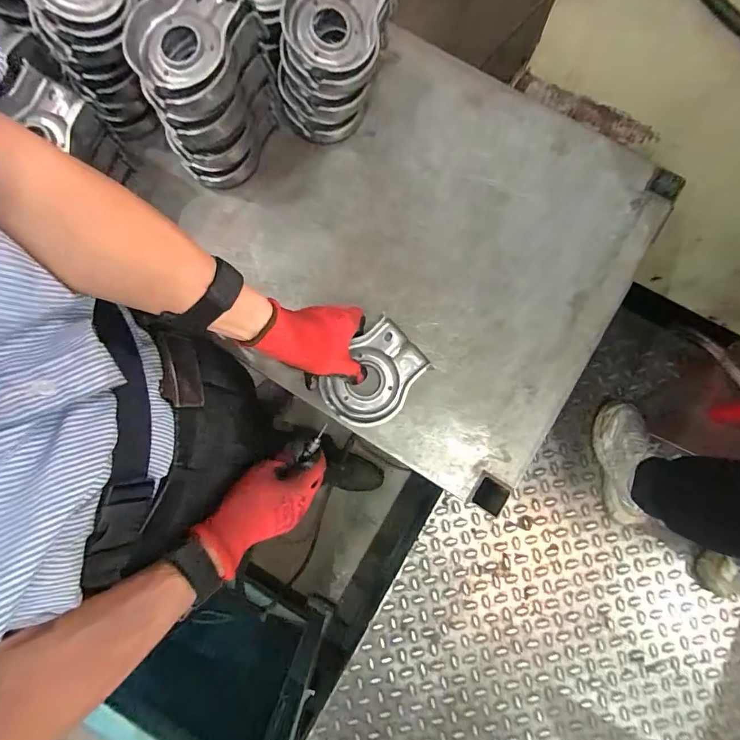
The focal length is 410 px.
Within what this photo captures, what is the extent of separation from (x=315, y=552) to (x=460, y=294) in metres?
0.903

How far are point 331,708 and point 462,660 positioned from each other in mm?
291

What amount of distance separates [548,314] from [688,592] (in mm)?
788

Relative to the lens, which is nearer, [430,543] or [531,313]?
[531,313]

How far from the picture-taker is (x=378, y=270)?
0.520 meters

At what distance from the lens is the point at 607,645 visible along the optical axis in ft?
2.752

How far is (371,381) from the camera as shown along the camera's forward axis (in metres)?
0.499

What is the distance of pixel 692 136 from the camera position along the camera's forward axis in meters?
0.535

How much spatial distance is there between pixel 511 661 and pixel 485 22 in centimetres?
206.2

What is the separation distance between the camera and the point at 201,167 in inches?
20.28

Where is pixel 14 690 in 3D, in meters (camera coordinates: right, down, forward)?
(-0.237, 0.214, 0.269)

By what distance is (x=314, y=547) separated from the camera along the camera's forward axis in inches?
44.81

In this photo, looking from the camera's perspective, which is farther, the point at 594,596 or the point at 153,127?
the point at 594,596

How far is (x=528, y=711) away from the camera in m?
0.820

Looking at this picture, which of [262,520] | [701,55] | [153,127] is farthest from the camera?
[153,127]

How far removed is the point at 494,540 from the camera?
0.885m

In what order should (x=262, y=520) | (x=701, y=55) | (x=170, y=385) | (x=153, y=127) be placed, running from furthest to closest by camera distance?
(x=153, y=127) > (x=701, y=55) > (x=262, y=520) > (x=170, y=385)

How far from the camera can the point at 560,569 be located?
86.7cm

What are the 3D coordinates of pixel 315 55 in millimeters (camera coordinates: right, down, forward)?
(-61, -350, 460)

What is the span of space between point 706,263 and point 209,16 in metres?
0.827

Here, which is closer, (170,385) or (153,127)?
(170,385)

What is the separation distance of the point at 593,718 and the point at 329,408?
0.894 meters

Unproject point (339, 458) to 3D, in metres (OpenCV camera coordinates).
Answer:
(-0.089, 0.261, 1.190)
